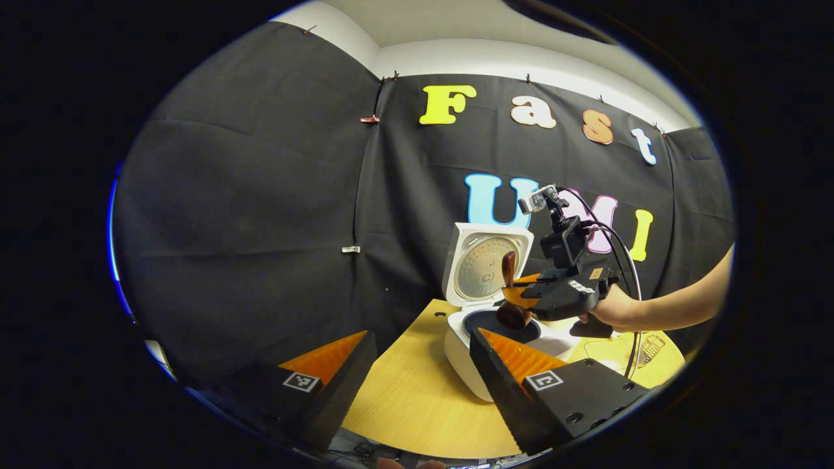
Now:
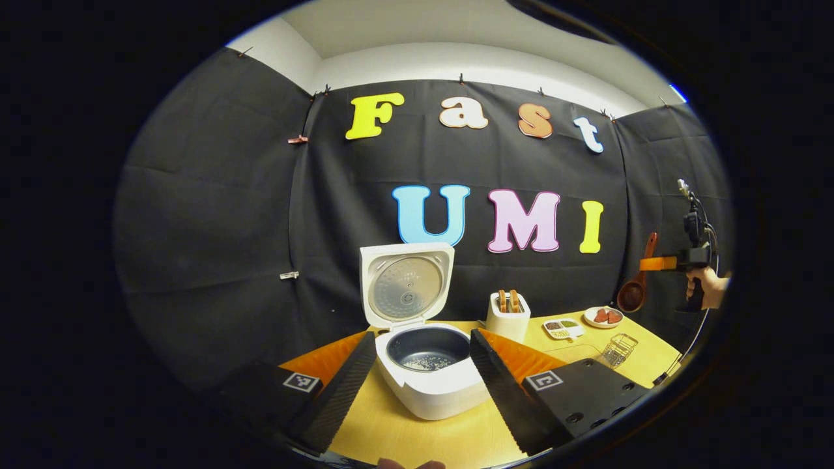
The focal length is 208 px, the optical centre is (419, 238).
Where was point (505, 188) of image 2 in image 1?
[570, 187]
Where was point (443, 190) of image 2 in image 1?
[513, 182]
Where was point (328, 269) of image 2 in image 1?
[391, 247]
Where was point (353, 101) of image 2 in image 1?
[425, 89]
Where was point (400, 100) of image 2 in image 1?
[472, 93]
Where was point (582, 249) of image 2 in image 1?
[631, 255]
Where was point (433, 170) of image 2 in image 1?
[505, 162]
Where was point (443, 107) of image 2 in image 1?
[514, 104]
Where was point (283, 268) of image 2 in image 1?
[345, 241]
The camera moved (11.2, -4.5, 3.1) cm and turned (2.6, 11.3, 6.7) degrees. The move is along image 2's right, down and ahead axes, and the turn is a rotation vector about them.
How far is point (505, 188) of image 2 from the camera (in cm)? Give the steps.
In image 1: (570, 187)
Lens distortion: too large to triangulate
Estimated depth ~ 83.4 cm
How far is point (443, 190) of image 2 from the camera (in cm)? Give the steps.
In image 1: (513, 182)
Lens distortion: too large to triangulate
Estimated depth ~ 87.2 cm
